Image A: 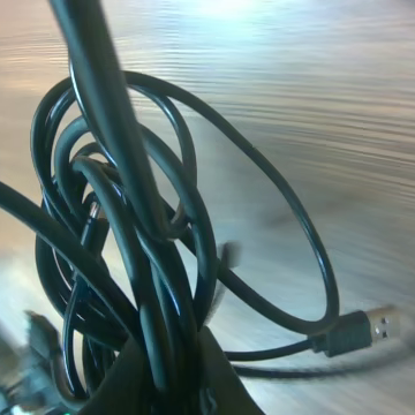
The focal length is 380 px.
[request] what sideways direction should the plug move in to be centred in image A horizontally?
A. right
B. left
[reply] B
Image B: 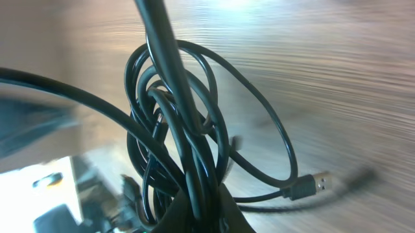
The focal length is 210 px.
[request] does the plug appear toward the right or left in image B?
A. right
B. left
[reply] A
